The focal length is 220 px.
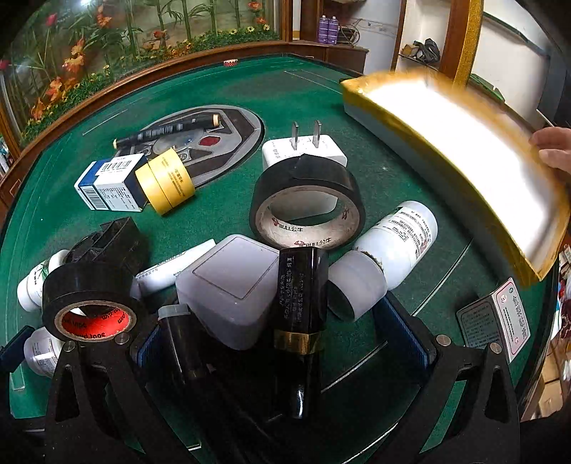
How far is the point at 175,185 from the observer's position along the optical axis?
0.13 metres

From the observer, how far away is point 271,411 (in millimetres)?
77

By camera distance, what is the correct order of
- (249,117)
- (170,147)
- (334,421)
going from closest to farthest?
(334,421), (170,147), (249,117)

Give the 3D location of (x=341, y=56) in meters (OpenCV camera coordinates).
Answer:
(0.374, -1.143, 1.041)

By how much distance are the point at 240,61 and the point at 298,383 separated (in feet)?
2.18

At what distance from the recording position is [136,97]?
350 mm

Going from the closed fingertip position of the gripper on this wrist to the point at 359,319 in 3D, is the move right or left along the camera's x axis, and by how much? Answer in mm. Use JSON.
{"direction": "right", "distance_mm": 39}

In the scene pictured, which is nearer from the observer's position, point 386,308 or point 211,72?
point 386,308

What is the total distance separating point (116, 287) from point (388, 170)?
0.21 metres

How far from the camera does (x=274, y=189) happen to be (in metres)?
0.10

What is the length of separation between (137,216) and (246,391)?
0.14 meters

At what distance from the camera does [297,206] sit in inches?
5.19

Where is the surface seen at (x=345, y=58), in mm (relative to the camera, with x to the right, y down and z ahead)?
(411, -1153, 1058)

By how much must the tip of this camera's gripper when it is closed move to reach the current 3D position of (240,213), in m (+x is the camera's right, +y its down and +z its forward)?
(-0.029, -0.051, 0.015)

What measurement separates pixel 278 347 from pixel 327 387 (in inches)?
1.40

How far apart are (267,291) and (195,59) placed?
122.8 cm

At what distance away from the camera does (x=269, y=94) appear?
0.28 meters

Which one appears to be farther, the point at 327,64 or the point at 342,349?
the point at 327,64

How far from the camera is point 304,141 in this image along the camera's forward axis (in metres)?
0.11

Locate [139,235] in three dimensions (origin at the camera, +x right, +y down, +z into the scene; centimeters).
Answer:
(-8.8, 0.0, 11.6)

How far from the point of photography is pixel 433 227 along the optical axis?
10.6cm

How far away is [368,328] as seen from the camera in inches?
4.00

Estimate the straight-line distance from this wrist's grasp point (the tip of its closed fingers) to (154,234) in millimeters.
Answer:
97

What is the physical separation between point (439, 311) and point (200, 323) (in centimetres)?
13.3

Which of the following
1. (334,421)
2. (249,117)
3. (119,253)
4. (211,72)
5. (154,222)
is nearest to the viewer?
(334,421)

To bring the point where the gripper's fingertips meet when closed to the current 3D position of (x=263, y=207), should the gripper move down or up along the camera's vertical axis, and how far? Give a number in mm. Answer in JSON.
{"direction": "up", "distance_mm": 49}

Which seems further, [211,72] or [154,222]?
[211,72]
